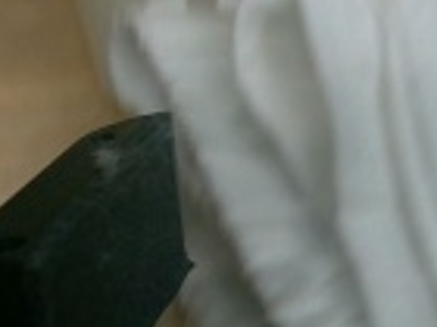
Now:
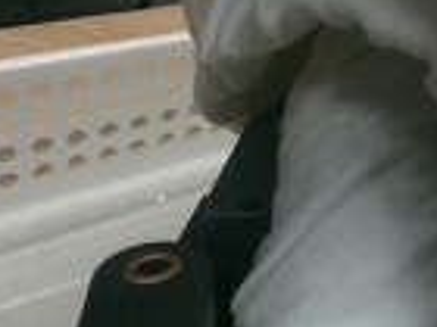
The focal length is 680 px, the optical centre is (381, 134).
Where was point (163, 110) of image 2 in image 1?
out of view
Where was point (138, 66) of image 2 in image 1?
out of view
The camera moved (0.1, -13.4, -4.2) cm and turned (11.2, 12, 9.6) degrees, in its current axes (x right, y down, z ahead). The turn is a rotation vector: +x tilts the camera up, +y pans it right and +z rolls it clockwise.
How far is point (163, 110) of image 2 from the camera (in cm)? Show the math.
Same point in image 1: out of view, so can't triangulate
Estimated depth ≈ 33.1 cm
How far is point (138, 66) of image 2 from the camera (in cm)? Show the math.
Same point in image 1: out of view, so can't triangulate
Estimated depth ≈ 30.5 cm
